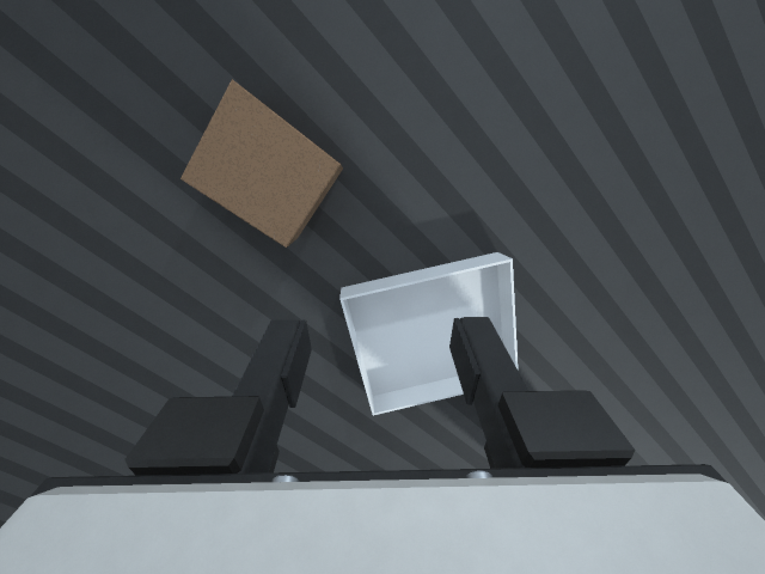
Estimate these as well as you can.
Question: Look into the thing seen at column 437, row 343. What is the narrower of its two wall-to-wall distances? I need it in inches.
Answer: 4.5

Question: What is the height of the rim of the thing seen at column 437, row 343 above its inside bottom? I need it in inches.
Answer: 0.9

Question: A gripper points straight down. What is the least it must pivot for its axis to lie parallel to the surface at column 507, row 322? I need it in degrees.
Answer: 1

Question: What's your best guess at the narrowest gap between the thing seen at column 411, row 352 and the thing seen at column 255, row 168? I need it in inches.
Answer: 2.1

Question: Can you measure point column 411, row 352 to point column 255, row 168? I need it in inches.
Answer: 7.7

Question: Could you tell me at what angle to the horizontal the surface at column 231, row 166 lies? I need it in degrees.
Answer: 0

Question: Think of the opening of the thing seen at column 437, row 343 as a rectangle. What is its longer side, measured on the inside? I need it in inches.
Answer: 5.3

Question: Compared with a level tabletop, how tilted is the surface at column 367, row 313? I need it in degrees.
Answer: 0

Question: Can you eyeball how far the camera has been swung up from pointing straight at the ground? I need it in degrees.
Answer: 20

